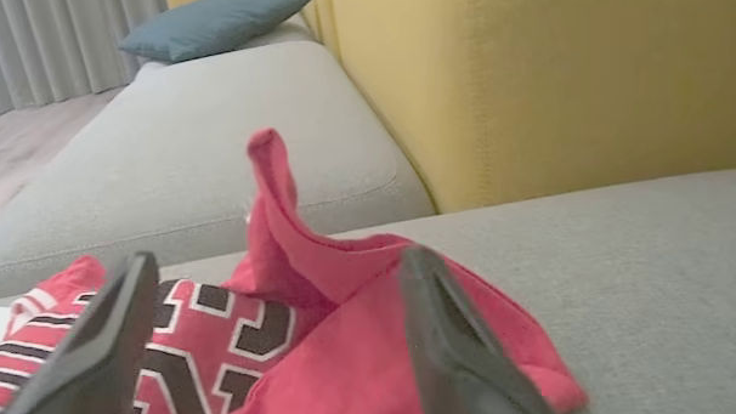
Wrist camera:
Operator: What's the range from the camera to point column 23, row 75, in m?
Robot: 3.475 meters
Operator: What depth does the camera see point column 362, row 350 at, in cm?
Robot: 26.6 centimeters
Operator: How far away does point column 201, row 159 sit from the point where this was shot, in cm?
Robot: 72.7 centimeters
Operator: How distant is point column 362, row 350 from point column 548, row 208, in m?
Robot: 0.255 meters
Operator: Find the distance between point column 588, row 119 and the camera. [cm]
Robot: 57.5 centimeters
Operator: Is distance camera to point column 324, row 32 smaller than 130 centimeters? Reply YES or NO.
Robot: NO
